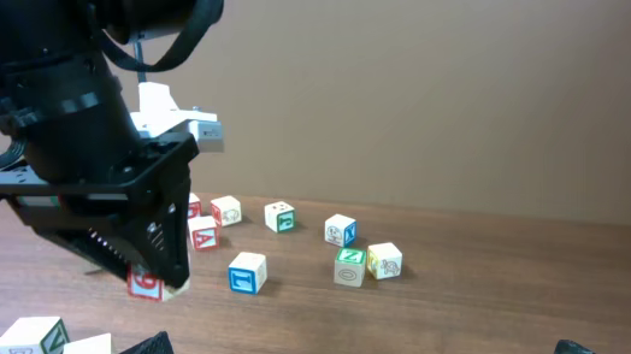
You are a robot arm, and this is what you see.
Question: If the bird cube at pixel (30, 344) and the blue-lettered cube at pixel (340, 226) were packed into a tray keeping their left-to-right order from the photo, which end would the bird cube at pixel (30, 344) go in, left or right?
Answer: left

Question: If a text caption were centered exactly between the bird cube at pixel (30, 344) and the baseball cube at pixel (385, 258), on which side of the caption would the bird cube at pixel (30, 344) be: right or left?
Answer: left

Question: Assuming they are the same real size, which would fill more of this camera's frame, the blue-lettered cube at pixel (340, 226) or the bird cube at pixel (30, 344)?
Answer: the bird cube

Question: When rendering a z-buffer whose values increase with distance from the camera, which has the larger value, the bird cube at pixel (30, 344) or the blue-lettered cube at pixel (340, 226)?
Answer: the blue-lettered cube

